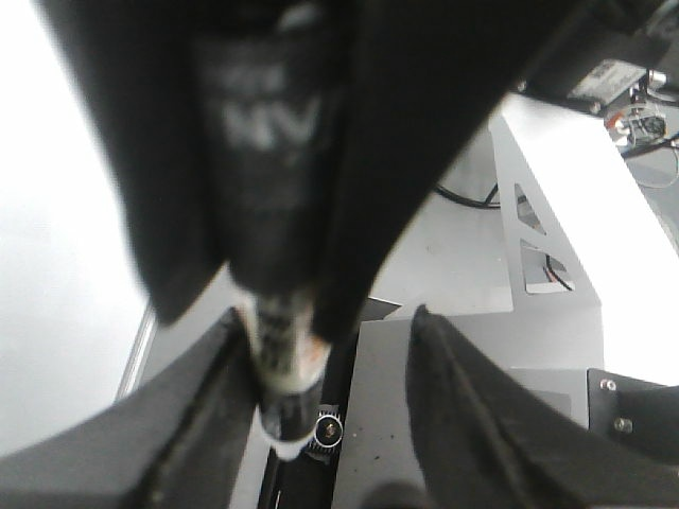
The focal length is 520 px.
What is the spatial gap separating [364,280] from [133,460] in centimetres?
3.6

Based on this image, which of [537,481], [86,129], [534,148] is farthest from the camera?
[534,148]

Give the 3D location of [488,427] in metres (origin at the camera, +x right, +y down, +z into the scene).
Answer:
(0.022, 0.030, 0.079)

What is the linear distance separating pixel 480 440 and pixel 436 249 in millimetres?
1260

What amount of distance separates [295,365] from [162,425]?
35mm

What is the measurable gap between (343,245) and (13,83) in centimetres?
29.2

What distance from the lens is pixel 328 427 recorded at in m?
0.87

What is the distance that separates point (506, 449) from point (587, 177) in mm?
452

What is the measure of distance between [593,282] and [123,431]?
0.50m

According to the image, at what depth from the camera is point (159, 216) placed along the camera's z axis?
0.205 ft

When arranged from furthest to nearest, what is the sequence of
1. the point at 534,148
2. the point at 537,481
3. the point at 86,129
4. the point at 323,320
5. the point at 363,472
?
the point at 363,472
the point at 534,148
the point at 86,129
the point at 323,320
the point at 537,481

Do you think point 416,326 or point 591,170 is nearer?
point 416,326

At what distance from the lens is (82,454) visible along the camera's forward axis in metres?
0.06

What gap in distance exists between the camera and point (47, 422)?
312 mm

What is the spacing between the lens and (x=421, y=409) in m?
0.11

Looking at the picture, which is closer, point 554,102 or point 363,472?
point 554,102

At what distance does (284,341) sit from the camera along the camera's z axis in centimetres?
9.5

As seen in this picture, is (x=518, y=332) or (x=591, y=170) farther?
(x=518, y=332)

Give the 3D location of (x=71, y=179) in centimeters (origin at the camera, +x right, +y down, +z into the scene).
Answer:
(-16.4, -3.1, 32.0)

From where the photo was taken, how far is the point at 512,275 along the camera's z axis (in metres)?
0.57

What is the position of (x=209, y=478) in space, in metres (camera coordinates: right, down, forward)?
(-0.021, 0.040, 0.085)

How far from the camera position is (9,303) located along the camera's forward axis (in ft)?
0.93

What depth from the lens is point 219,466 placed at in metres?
0.09
